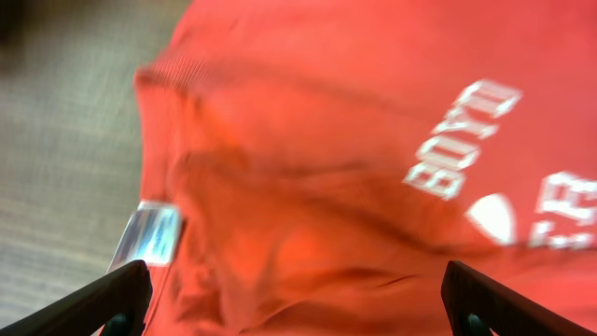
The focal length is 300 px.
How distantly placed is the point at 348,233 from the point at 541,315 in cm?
13.9

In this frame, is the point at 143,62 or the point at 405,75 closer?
the point at 143,62

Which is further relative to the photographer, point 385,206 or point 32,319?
point 385,206

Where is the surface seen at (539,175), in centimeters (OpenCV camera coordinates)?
(18.4, 0.5, 22.8)

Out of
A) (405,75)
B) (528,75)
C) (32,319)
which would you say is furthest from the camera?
(528,75)

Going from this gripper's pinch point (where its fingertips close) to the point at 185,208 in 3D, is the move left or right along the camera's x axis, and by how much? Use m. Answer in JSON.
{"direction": "left", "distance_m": 0.065}

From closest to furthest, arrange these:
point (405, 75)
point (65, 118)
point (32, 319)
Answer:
point (32, 319) < point (65, 118) < point (405, 75)

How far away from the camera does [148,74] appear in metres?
0.169

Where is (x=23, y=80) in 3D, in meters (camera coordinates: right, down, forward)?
(-0.144, -0.046, 0.157)

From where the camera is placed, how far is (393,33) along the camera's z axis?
197 mm

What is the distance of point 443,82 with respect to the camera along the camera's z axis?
207mm

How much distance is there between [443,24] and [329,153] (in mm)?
119

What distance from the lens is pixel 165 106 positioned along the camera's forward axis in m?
0.171

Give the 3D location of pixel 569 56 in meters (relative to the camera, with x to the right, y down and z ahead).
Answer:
(0.206, -0.085, 0.228)

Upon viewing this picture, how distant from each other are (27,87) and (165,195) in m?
0.089

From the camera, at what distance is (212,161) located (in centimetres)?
17.8

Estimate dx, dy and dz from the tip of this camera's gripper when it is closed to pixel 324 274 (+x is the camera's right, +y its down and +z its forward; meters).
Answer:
(0.017, 0.035, 0.101)

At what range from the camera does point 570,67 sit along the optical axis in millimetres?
229

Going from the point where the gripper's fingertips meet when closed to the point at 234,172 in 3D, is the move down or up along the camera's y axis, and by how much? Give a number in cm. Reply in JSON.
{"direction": "up", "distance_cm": 3.2}

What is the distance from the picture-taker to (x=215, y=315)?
18.3 cm

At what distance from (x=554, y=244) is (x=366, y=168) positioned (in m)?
0.172

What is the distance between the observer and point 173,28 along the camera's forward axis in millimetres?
170

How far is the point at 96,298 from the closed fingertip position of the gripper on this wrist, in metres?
0.053

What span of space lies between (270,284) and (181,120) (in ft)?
0.369

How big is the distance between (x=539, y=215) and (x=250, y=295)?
0.734 feet

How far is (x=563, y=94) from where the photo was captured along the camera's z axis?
0.750 feet

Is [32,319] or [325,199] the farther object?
[325,199]
